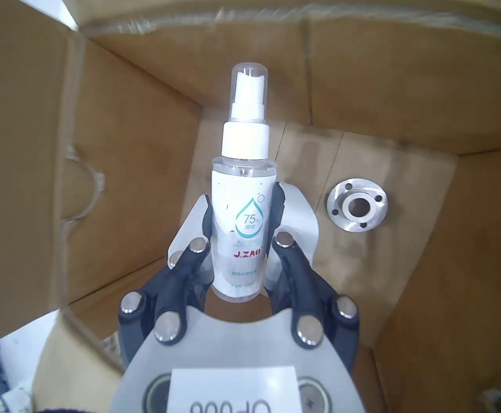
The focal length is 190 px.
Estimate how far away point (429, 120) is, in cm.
11.4
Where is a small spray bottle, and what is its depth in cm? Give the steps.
Location: (244, 175)
Opposite edges: (211, 182), (274, 182)
Apparent size = 274 - 211 = 63 px
Actual size ≈ 3.7 cm
Depth = focal length * actual size / apparent size = 190 * 3.7 / 63 = 11.2 cm
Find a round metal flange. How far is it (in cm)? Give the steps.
Location: (357, 202)
Opposite edges: (327, 205), (387, 205)
Apparent size = 387 - 327 = 60 px
Actual size ≈ 5.8 cm
Depth = focal length * actual size / apparent size = 190 * 5.8 / 60 = 18.4 cm
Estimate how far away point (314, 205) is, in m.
0.215
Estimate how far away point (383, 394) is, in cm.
16.3
